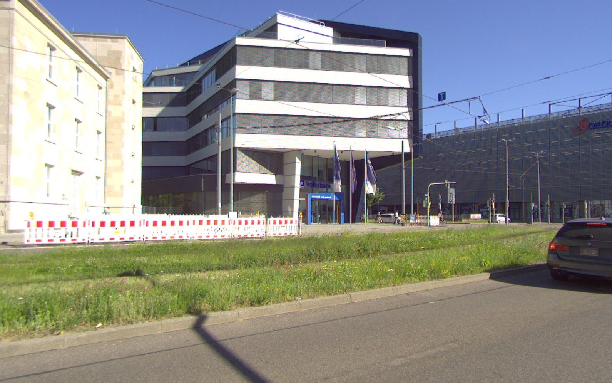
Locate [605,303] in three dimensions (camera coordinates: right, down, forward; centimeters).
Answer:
(502, 180, 652)

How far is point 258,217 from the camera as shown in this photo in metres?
20.9

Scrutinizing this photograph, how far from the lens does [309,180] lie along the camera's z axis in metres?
47.7

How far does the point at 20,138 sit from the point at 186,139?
1477 inches

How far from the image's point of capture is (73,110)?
2577cm

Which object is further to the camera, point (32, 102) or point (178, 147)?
point (178, 147)

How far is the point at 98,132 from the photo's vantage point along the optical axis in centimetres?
3026

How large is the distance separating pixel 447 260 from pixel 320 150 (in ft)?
126

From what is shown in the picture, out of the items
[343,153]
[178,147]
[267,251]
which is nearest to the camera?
[267,251]

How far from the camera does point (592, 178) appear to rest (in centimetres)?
8099

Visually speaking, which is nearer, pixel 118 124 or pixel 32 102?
pixel 32 102

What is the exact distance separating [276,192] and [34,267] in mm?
37583

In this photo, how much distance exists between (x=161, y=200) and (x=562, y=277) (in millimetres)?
47899

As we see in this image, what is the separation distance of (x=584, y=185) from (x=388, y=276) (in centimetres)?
9342

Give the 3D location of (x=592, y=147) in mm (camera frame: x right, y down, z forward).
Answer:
(59246, -8660, 81206)

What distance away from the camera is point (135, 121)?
34.8m

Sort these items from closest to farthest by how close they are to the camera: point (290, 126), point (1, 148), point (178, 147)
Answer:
point (1, 148), point (290, 126), point (178, 147)

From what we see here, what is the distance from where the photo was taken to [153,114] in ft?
191

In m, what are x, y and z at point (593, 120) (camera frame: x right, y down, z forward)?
(59.29, -14.11, 81.23)

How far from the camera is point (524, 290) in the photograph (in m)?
7.25

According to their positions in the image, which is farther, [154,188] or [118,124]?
[154,188]

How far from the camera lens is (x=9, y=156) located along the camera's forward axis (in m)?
18.8

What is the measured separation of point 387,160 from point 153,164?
114ft
